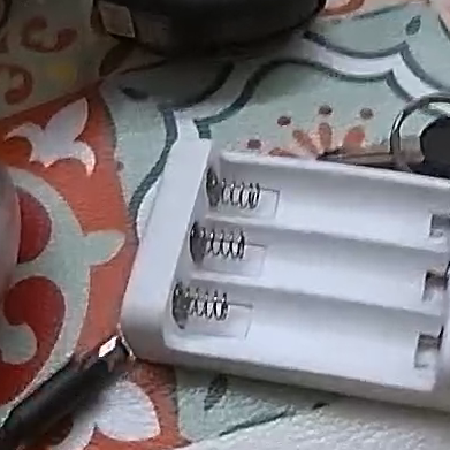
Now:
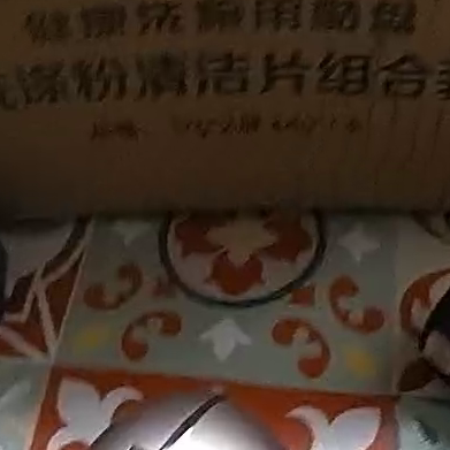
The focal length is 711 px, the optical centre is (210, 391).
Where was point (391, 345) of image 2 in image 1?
[88, 48]
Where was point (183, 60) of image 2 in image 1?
out of view
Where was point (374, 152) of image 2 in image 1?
out of view
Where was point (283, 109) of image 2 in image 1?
out of view
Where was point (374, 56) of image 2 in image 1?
out of view
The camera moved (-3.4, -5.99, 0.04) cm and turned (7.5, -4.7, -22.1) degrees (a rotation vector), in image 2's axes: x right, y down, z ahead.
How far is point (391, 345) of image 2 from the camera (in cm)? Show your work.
In image 1: (88, 48)
Lens distortion: too large to triangulate
Estimated depth ≈ 18.4 cm
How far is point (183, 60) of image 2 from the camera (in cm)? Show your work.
In image 1: out of view, so can't triangulate
Estimated depth ≈ 15.3 cm
